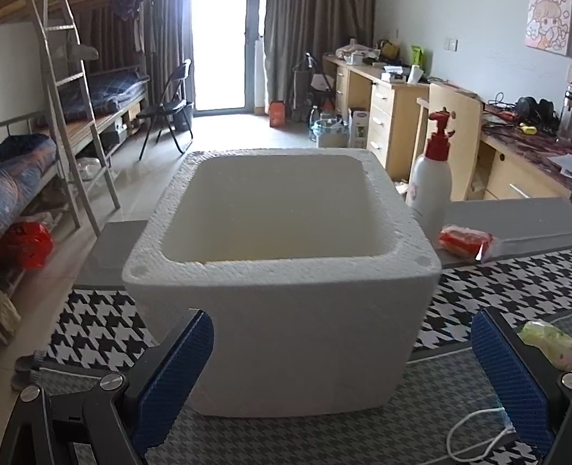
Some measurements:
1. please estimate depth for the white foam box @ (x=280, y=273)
17.0 cm.
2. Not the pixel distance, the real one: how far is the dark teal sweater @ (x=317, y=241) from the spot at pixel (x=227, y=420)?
Not visible.
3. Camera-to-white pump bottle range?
33.4 cm.
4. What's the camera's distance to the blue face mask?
No blue face mask in this image.
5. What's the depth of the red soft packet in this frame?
41.6 cm.
